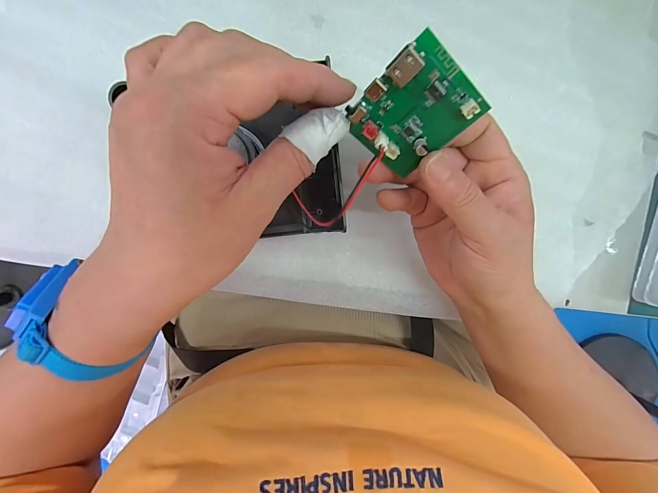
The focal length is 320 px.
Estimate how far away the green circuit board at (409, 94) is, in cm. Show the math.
Endpoints: (361, 143), (458, 65)
True span ≈ 6.1 cm
Span in the image = √((458 - 361)² + (143 - 65)²) = 124 px
Distance = focal length × true span / span in the image = 320 × 6.1 / 124 = 15.7 cm
